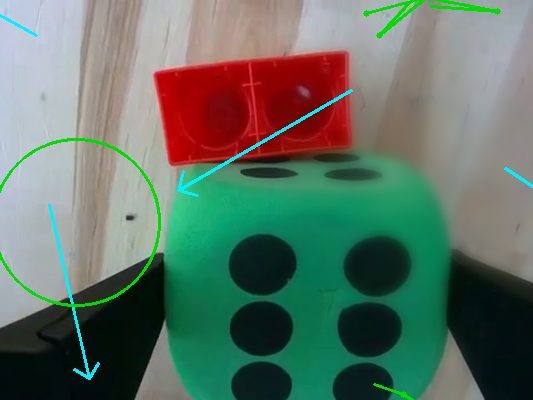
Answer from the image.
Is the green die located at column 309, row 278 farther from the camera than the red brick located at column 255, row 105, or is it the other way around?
red brick

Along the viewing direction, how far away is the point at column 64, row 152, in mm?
159

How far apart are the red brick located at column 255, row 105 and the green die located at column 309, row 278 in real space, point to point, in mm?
59

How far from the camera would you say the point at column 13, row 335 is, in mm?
60

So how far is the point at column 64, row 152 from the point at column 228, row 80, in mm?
92

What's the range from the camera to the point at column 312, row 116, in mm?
118

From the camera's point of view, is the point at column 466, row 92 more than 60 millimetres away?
yes

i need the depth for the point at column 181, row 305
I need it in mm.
91

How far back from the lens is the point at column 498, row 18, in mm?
139

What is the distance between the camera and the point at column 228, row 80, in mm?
114

